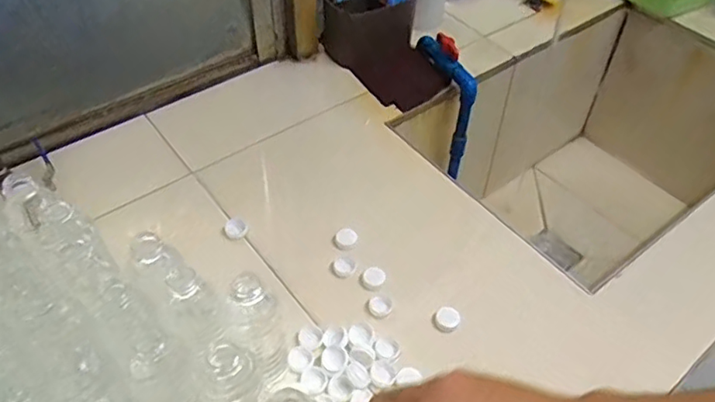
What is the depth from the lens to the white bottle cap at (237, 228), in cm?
73.6
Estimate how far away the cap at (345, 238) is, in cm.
73.1
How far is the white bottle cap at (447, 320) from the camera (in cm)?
65.4
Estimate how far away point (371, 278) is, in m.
0.678
